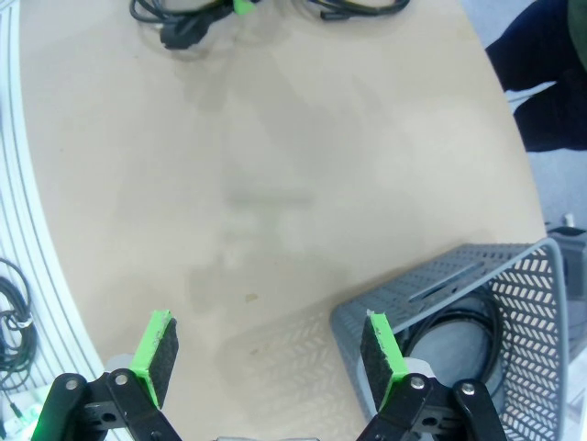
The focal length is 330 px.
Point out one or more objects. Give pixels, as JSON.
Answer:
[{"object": "grey basket", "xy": [440, 286]}]

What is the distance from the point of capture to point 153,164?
1.034ft

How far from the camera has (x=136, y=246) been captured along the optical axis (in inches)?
12.38

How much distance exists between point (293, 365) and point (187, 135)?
10.39 inches

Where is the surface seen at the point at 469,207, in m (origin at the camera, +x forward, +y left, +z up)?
(0.363, -0.211, 0.026)

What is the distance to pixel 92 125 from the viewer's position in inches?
11.96

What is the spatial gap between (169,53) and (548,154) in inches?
71.58

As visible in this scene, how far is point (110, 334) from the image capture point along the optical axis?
31.2 cm

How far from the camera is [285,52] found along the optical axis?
0.330m

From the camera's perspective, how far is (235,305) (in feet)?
1.080

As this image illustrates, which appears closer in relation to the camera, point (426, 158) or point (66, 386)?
point (66, 386)

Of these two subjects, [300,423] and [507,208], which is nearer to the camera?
[300,423]

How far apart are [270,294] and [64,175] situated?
0.853ft

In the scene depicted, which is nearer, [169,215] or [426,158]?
[169,215]

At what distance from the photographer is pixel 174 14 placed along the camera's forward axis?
297mm

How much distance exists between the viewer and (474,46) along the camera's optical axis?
1.190 ft

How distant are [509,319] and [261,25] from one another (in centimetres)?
45.1

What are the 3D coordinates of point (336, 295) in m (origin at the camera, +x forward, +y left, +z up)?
(0.343, -0.044, -0.069)
